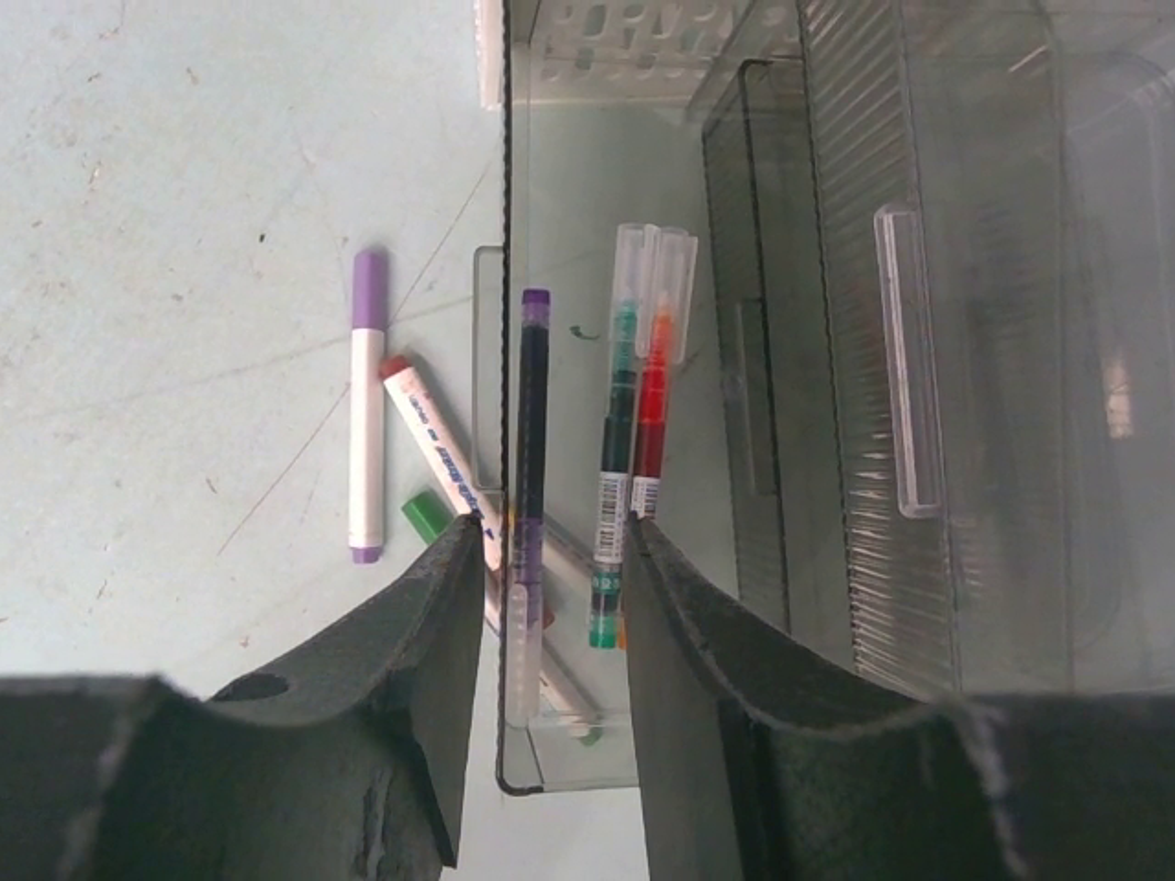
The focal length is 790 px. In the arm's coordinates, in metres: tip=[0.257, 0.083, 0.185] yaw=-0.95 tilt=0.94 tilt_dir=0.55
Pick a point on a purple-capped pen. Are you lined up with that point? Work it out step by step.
Purple-capped pen: at (368, 329)
Going straight down, the gripper lands at: (525, 511)
Error right in the image ≈ -0.057 m
Error up in the image ≈ 0.069 m
Image right, in the arm's axes = (cos(yaw), sin(yaw)) = (cos(-0.95), sin(-0.95)) = (0.582, -0.813)
Image up, in the arm's axes = (-sin(yaw), cos(yaw)) = (0.813, 0.582)
Move = error right × image right + error up × image up = -0.057 × (0.582, -0.813) + 0.069 × (0.813, 0.582) = (0.023, 0.086) m
Target = tip + move = (0.257, 0.083) + (0.023, 0.086) = (0.280, 0.169) m
Distance to move = √(0.023² + 0.086²) = 0.089 m
Lined up (within 0.02 m)? 0.089 ≥ 0.02, so no
